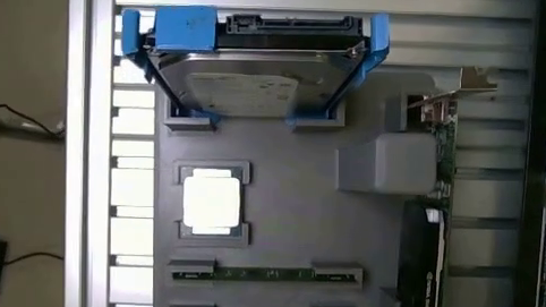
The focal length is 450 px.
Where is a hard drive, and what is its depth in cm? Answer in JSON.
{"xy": [255, 90], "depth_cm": 25.6}
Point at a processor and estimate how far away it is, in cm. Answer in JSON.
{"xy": [212, 199], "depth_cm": 33.6}
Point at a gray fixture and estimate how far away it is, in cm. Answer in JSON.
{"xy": [305, 226], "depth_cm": 34.8}
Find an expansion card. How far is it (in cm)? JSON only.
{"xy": [424, 278], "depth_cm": 27.9}
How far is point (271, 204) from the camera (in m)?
0.348
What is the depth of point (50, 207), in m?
1.179
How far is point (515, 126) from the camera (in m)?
0.347
